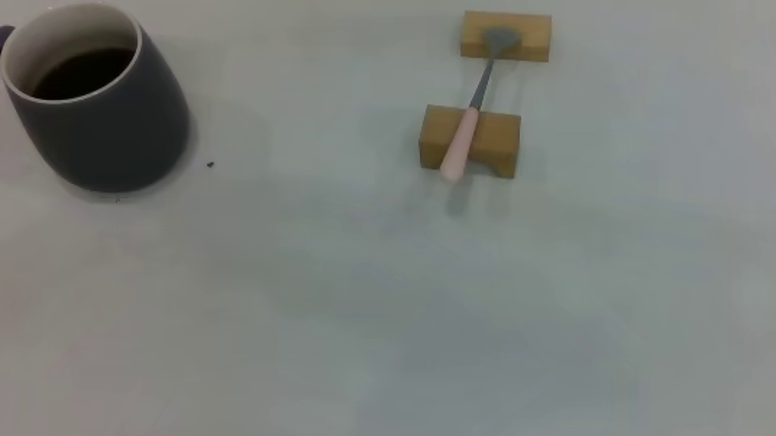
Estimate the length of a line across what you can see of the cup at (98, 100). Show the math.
True span: about 11.3 cm
Opposite edges: (57, 7), (137, 187)
Apparent span = sqrt((137 - 57)^2 + (187 - 7)^2) = 197 px
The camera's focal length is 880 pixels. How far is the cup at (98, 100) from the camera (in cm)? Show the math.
Depth = focal length * true span / apparent span = 880 * 11.3 / 197 = 50.5 cm
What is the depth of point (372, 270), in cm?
52.7
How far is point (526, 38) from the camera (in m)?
0.60
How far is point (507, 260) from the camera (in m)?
0.53
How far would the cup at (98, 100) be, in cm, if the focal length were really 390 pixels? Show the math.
Depth = focal length * true span / apparent span = 390 * 11.3 / 197 = 22.4 cm
